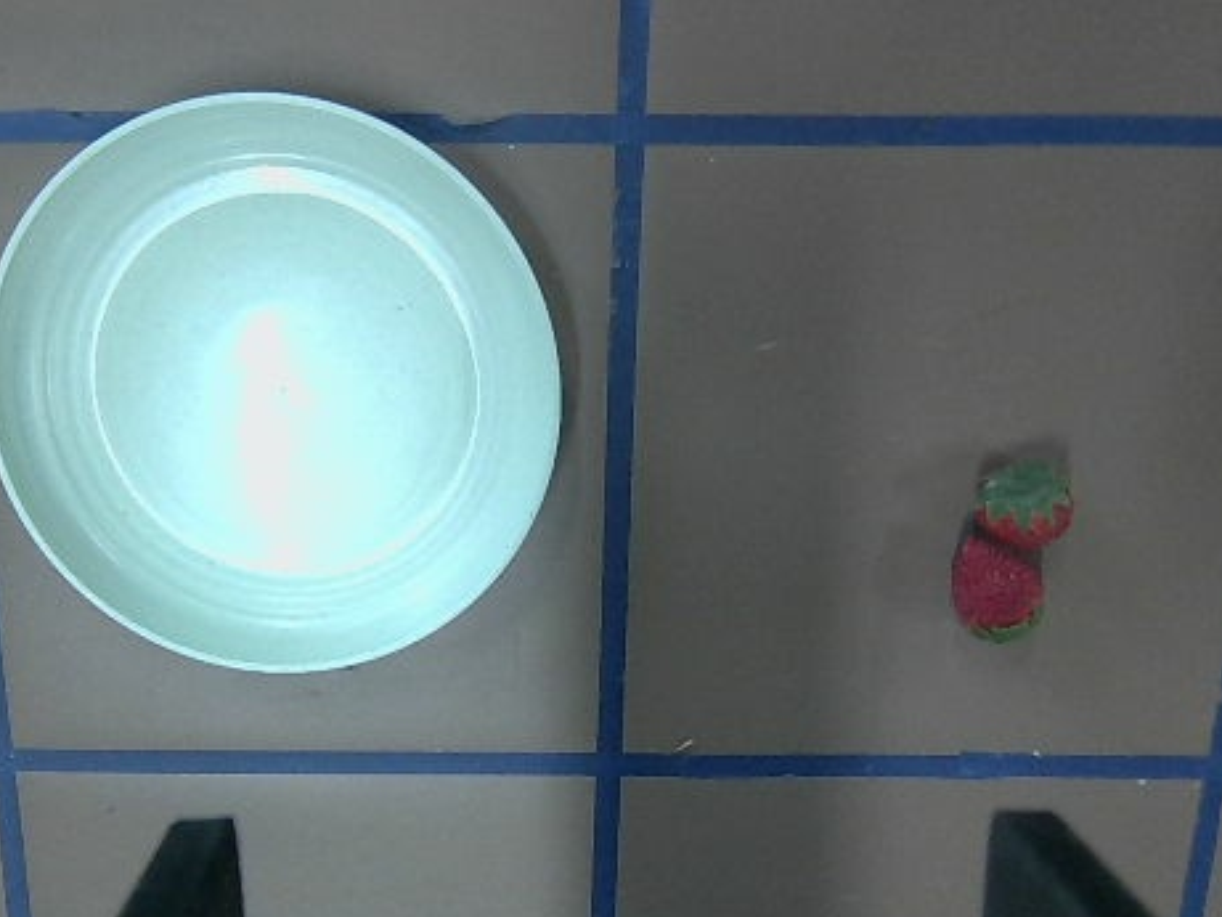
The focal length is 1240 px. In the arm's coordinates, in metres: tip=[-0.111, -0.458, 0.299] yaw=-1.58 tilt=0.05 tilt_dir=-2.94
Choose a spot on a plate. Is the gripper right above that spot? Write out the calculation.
Plate: pixel (274, 369)
Spot straight below the gripper: (563, 435)
Offset right in the image ≈ -0.102 m
Offset up in the image ≈ 0.027 m
Image right, in the arm's axes = (cos(yaw), sin(yaw)) = (cos(-1.58), sin(-1.58)) = (-0.009, -1.000)
Image up, in the arm's axes = (-sin(yaw), cos(yaw)) = (1.000, -0.009)
Move = offset right · image right + offset up · image up = -0.102 · (-0.009, -1.000) + 0.027 · (1.000, -0.009) = (0.028, 0.102) m
Target = tip + move = (-0.111, -0.458) + (0.028, 0.102) = (-0.083, -0.356) m
Length of the move = √(0.028² + 0.102²) = 0.106 m
Lined up (within 0.02 m)? 0.106 ≥ 0.02, so no
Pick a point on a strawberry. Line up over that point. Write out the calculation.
Strawberry: pixel (1021, 510)
Spot straight below the gripper: (563, 435)
Offset right in the image ≈ 0.158 m
Offset up in the image ≈ -0.025 m
Image right, in the arm's axes = (cos(yaw), sin(yaw)) = (cos(-1.58), sin(-1.58)) = (-0.009, -1.000)
Image up, in the arm's axes = (-sin(yaw), cos(yaw)) = (1.000, -0.009)
Move = offset right · image right + offset up · image up = 0.158 · (-0.009, -1.000) + (-0.025) · (1.000, -0.009) = (-0.026, -0.158) m
Target = tip + move = (-0.111, -0.458) + (-0.026, -0.158) = (-0.137, -0.616) m
Length of the move = √((-0.026)² + (-0.158)²) = 0.160 m
Lined up before moving (within 0.02 m)? 0.160 ≥ 0.02, so no
